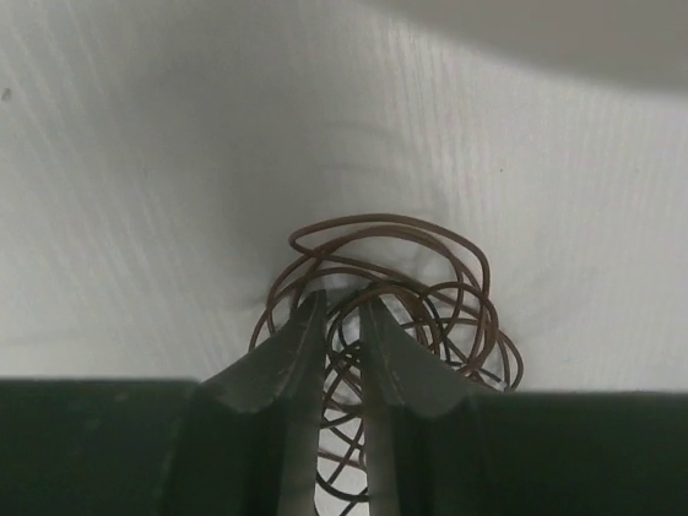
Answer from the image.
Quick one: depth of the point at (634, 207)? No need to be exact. 14 centimetres.
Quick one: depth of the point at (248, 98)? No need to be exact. 12 centimetres.
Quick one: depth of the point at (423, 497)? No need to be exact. 5 centimetres.
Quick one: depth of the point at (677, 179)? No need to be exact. 14 centimetres.
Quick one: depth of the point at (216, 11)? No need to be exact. 11 centimetres.
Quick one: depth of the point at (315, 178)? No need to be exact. 14 centimetres.
